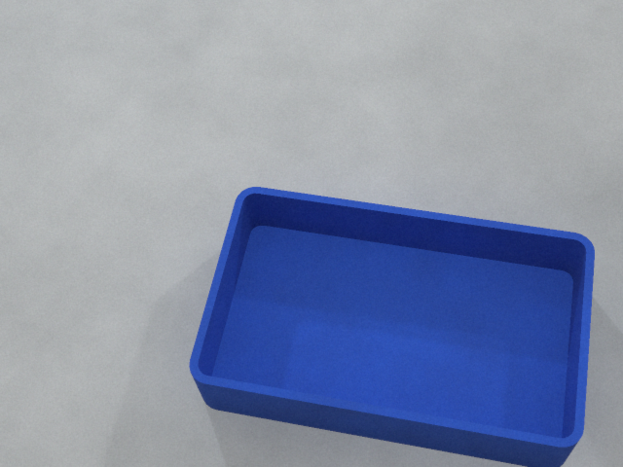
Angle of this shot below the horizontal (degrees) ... 60
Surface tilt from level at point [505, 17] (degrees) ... 0
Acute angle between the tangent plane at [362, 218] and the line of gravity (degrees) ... 0
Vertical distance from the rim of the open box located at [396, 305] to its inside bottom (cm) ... 2.6
